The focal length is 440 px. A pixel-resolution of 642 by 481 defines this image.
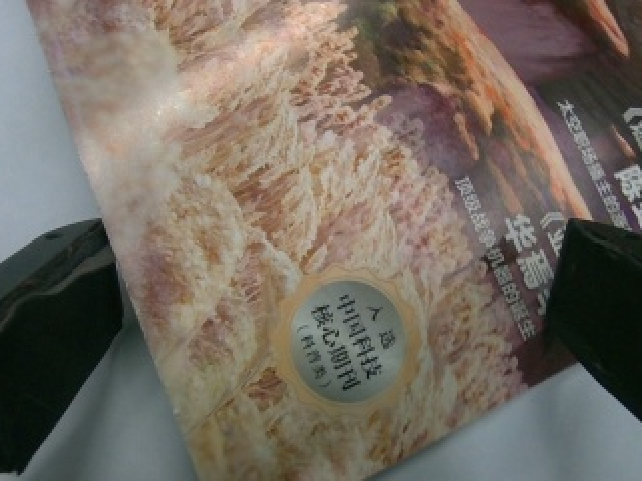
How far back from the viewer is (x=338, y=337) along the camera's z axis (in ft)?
0.28

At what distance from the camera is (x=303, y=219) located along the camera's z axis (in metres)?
0.09

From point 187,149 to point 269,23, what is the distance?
33 mm

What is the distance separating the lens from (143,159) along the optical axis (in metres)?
0.08

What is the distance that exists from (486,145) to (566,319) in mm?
40

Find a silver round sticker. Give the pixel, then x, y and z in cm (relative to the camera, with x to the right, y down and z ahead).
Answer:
[352,339], at (0.6, 1.9, 8.5)

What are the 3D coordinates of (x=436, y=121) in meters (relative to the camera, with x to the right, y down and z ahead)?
(0.025, -0.026, 0.095)

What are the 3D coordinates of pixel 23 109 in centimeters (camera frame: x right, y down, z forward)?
(-7.6, -3.4, 10.8)

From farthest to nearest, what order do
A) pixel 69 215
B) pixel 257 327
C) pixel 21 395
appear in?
pixel 69 215
pixel 257 327
pixel 21 395

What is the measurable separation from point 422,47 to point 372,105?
0.062ft

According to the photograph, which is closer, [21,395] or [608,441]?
[21,395]

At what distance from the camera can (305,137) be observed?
89 millimetres

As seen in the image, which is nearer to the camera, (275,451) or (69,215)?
(275,451)

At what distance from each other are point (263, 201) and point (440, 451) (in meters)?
0.06

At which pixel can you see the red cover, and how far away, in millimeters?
[283,199], 86 millimeters

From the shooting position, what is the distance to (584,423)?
0.10m

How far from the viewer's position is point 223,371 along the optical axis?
7.9cm

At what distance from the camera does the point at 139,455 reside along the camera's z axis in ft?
0.29

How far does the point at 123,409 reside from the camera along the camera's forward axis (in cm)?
8.9
